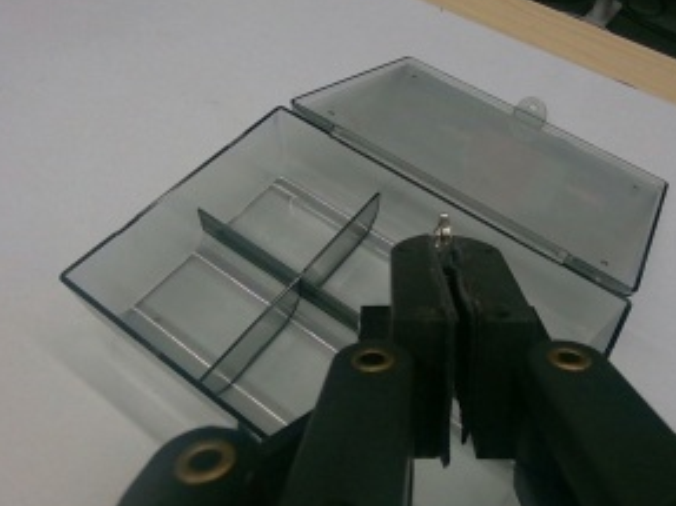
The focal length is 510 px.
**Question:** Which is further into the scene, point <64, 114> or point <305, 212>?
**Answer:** point <64, 114>

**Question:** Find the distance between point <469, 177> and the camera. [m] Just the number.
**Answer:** 0.28

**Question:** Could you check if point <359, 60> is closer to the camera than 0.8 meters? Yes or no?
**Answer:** Yes.

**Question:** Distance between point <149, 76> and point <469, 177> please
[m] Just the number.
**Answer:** 0.21

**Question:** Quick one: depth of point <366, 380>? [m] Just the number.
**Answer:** 0.07

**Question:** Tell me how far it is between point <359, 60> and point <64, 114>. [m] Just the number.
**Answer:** 0.18

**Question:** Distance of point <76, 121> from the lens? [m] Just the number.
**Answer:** 0.31

